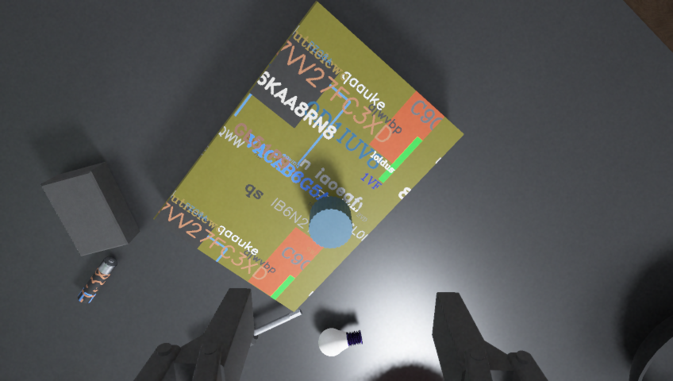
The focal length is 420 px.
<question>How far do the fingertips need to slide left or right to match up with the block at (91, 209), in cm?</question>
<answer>Left by 17.6 cm.</answer>
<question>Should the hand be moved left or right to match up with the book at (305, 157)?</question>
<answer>Left.</answer>
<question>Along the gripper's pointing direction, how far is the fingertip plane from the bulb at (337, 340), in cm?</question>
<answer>12.7 cm.</answer>
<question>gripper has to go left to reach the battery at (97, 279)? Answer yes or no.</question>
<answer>Yes.</answer>
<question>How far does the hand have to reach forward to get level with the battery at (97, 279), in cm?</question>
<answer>12.6 cm.</answer>
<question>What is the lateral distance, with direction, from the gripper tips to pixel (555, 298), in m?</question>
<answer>Right by 0.180 m.</answer>
